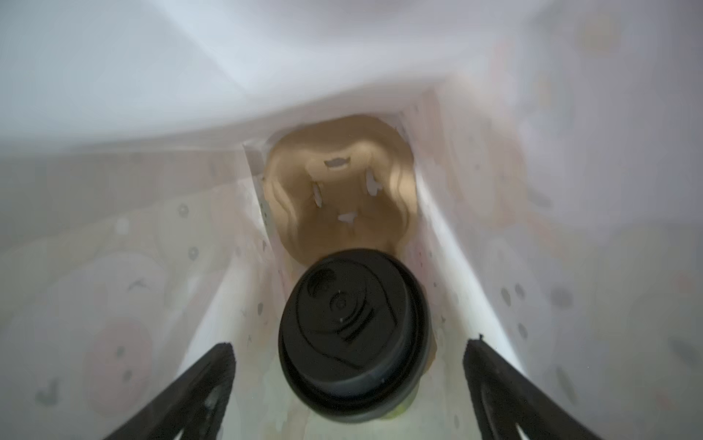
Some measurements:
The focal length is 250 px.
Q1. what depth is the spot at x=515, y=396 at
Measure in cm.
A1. Around 6.8 centimeters.

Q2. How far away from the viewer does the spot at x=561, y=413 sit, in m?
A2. Around 0.061 meters.

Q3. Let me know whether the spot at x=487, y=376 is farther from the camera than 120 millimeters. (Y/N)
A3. N.

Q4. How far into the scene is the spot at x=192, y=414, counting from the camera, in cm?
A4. Around 7.4 centimeters.

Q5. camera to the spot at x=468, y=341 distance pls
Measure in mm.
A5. Around 94 millimeters.

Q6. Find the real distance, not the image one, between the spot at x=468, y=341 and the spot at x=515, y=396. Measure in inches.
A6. Around 1.1 inches.

